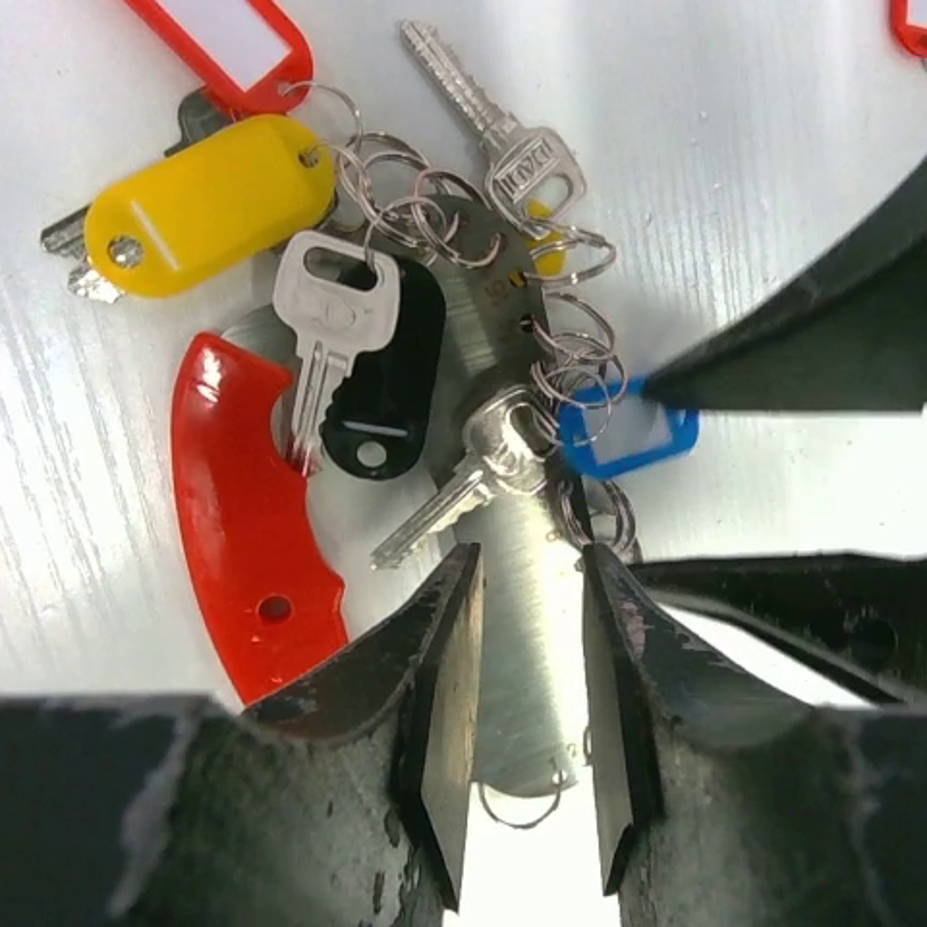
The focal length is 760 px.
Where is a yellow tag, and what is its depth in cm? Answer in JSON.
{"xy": [211, 203], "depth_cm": 14.0}
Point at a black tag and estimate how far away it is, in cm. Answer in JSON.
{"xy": [375, 377], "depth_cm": 15.4}
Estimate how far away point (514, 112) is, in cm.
16.9
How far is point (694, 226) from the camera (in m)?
0.193
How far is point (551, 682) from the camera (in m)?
0.197
